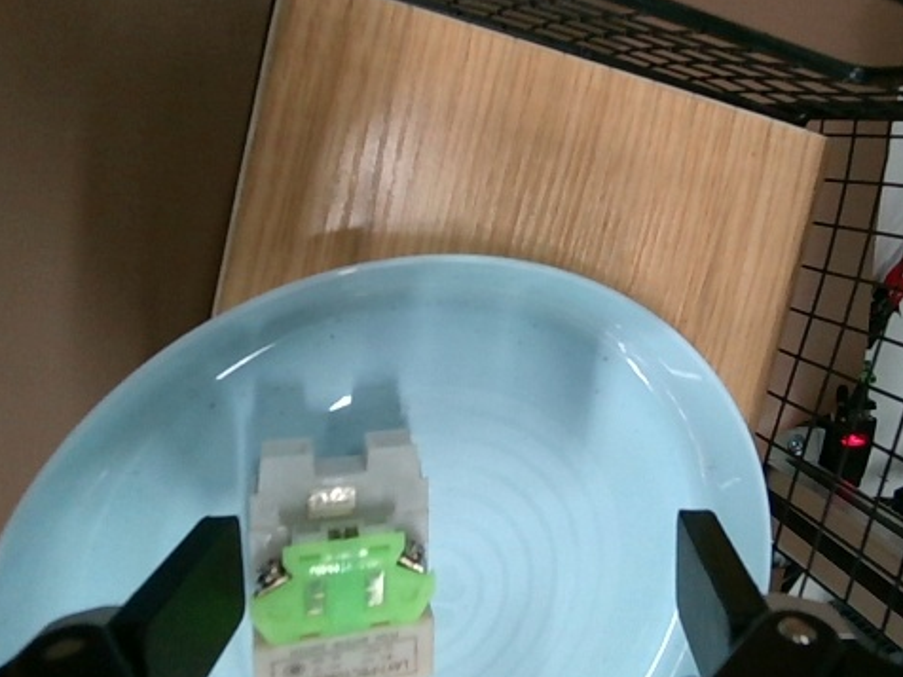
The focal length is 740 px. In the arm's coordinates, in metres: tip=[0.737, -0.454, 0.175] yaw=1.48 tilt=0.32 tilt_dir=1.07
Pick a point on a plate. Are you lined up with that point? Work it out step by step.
Plate: pixel (566, 418)
Going straight down, the gripper lands at: (442, 476)
Gap right in the picture ~ 0.033 m
Gap up in the picture ~ 0.012 m
Picture right, in the arm's axes = (cos(yaw), sin(yaw)) = (cos(1.48), sin(1.48)) = (0.091, 0.996)
Picture up, in the arm's axes = (-sin(yaw), cos(yaw)) = (-0.996, 0.091)
Move = gap right * picture right + gap up * picture up = 0.033 * (0.091, 0.996) + 0.012 * (-0.996, 0.091) = (-0.009, 0.034) m
Target = tip + move = (0.737, -0.454) + (-0.009, 0.034) = (0.728, -0.420) m
Distance to move = sqrt((-0.009)**2 + 0.034**2) = 0.035 m
Lined up (within 0.02 m)? 0.035 >= 0.02, so no
